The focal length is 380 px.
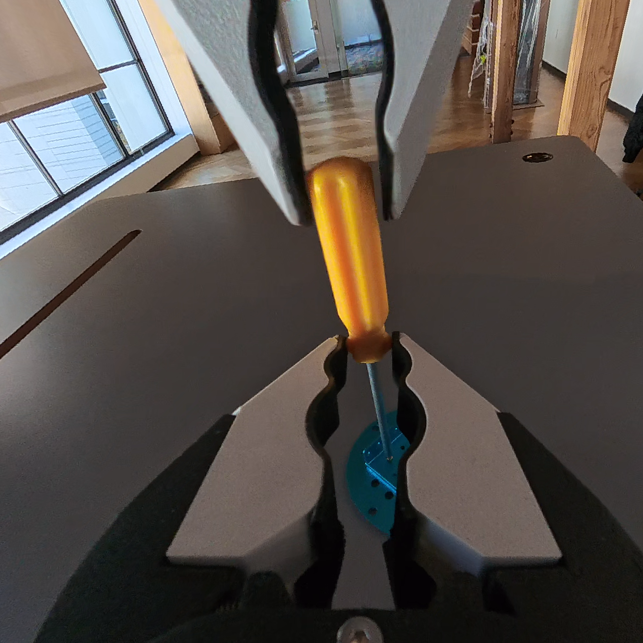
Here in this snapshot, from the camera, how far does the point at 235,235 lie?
491 mm

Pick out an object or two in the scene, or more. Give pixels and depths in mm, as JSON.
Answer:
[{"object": "round blue perforated disc", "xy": [368, 486], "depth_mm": 184}, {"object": "small blue bracket", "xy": [377, 459], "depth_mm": 192}, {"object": "orange-handled screwdriver", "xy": [350, 263], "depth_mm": 116}, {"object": "dark grey table", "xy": [558, 312], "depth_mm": 253}]

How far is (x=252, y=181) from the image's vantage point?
0.643 meters

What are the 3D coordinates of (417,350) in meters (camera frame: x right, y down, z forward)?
(0.030, 0.009, 0.118)

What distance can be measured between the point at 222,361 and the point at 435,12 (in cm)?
25.8

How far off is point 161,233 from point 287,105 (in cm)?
49.4

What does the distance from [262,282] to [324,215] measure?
0.921 ft

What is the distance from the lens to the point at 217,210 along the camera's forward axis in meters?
0.577

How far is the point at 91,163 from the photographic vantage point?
4.851 m

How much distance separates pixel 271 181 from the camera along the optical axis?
0.107 m

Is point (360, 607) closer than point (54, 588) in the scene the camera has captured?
Yes

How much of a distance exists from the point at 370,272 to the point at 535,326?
18.7 centimetres

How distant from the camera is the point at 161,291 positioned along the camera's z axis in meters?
0.419

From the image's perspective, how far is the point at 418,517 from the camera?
0.064 metres

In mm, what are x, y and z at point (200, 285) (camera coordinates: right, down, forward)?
(-117, -32, 411)

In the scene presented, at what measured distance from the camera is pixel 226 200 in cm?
60.1
